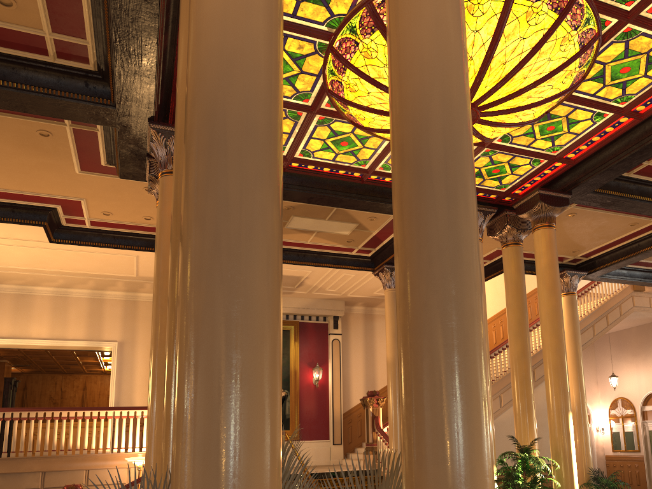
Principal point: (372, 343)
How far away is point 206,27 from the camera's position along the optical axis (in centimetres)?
194

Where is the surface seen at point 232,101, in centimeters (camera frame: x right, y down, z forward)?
(-48, -82, 188)

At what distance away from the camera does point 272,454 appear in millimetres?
1764

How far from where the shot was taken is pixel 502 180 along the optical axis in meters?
8.92

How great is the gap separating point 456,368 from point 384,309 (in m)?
15.7

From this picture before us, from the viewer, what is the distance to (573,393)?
41.4ft

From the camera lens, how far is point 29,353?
1469cm

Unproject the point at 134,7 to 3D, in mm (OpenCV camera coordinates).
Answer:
(-2087, -2911, 4808)

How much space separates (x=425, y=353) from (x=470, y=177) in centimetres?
75

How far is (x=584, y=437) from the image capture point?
1237 centimetres

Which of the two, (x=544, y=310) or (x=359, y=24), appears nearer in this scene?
(x=359, y=24)

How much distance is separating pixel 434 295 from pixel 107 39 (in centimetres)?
500

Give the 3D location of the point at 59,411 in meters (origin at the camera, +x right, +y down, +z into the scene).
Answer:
(-5.80, 1.27, 10.38)

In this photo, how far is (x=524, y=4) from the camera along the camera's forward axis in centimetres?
498

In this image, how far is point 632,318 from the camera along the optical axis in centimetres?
1770

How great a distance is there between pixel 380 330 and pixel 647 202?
9480 mm

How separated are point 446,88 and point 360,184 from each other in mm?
6682

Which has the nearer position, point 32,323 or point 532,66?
point 532,66

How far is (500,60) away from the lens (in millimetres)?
5395

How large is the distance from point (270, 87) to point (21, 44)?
5.29 meters

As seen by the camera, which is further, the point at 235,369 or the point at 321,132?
the point at 321,132

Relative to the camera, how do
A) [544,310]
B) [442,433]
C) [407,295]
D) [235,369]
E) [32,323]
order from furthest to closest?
1. [32,323]
2. [544,310]
3. [407,295]
4. [442,433]
5. [235,369]

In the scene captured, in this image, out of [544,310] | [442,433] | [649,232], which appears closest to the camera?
[442,433]
